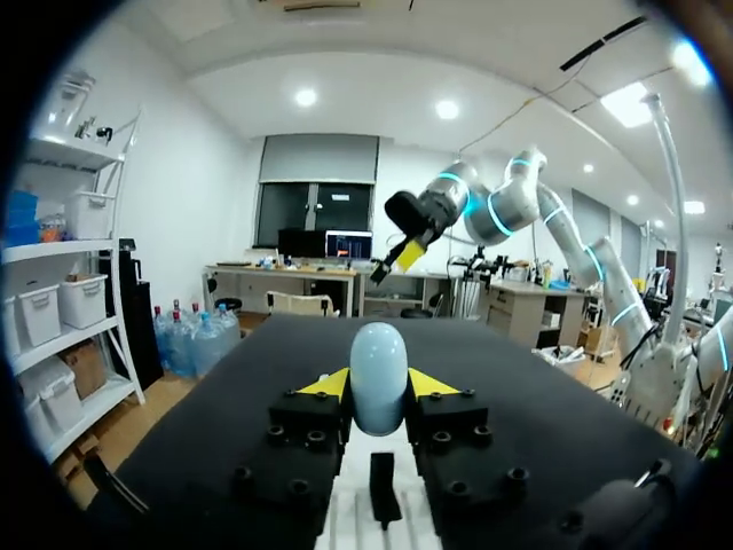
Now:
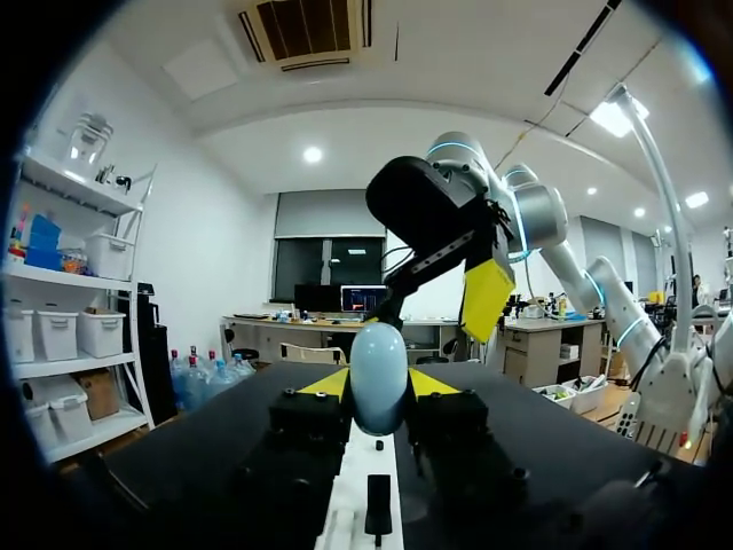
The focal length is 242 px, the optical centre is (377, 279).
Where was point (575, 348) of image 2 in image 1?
[556, 317]
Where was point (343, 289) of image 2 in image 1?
[328, 235]
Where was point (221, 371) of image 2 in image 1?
[206, 325]
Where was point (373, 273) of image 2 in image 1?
[359, 218]
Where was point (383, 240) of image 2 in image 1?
[370, 187]
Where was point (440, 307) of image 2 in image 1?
[425, 259]
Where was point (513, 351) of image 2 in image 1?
[497, 310]
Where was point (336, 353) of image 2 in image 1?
[323, 302]
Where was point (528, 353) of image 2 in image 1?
[512, 315]
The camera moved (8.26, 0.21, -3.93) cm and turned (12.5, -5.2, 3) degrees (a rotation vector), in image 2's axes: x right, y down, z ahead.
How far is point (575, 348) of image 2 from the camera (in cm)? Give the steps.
Same point in image 1: (556, 317)
Lens distortion: too large to triangulate
Estimated depth ≈ 155.5 cm
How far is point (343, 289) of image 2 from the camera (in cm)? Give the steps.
Same point in image 1: (328, 235)
Lens distortion: small
With the camera's turn undone = (328, 235) rotated by (-12.5, 5.2, -3) degrees = (350, 291)
Parallax in x = 350 - 343 = 7 px, too small to triangulate
Estimated depth ≈ 288.1 cm
